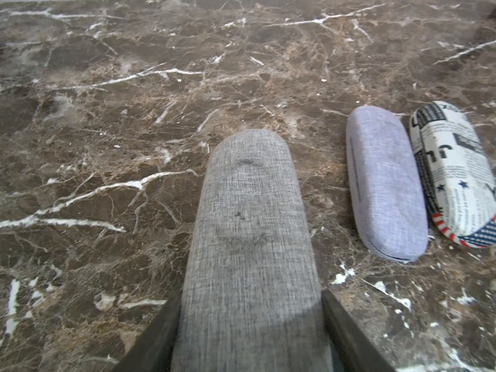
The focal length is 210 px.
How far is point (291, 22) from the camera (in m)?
0.37
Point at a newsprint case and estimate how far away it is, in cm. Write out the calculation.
Location: (457, 174)
Opposite edges: (436, 100), (475, 247)
Span in the image = sqrt((475 - 436)^2 + (247 - 100)^2) = 152 px
Real span: about 15.6 cm
Depth = focal length * real span / span in the image = 210 * 15.6 / 152 = 21.6 cm
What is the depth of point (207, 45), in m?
0.33
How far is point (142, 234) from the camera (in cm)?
19.7
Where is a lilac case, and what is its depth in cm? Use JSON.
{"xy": [384, 184], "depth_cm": 18.7}
